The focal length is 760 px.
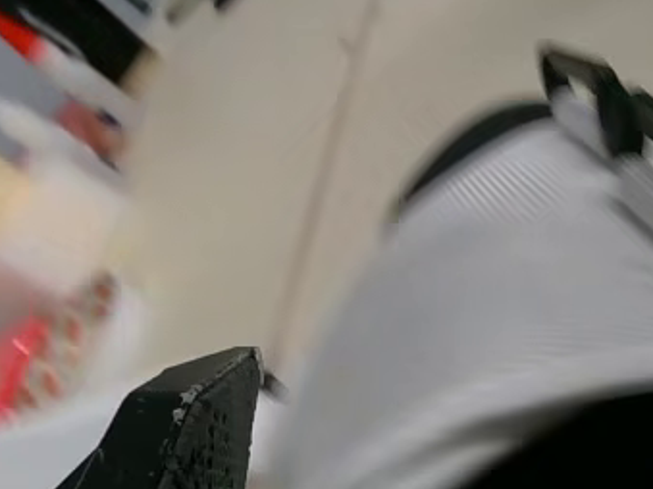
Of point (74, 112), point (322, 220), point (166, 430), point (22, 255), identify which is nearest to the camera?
point (166, 430)

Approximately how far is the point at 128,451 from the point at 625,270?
6.0cm

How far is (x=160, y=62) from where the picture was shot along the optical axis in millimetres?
734

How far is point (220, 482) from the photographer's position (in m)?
0.082

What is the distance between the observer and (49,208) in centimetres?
46.3

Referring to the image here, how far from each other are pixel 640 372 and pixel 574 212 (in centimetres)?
3.6

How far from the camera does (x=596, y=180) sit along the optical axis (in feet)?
0.368

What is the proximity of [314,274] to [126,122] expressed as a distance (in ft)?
1.213

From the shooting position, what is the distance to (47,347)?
1.399 feet

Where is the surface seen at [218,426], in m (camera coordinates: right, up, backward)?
(-0.011, -0.020, -0.083)

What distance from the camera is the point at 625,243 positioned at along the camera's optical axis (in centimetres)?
9.6

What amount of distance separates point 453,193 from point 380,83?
0.202 metres

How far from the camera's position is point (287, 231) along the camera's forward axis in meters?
0.317

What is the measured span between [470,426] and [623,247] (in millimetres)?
32

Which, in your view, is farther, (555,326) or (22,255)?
(22,255)

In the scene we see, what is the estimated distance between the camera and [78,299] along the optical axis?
0.455 metres

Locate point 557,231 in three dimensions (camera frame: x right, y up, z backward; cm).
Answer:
(3.3, 0.2, -10.6)

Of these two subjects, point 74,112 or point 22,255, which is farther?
point 74,112

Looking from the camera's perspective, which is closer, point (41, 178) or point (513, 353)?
point (513, 353)

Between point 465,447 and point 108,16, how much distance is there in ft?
2.052

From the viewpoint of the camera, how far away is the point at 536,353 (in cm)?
8.4

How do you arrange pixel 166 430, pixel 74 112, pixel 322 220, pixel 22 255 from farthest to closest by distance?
1. pixel 74 112
2. pixel 22 255
3. pixel 322 220
4. pixel 166 430

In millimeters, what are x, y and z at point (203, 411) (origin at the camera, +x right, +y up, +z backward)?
(-12, -17, -79)
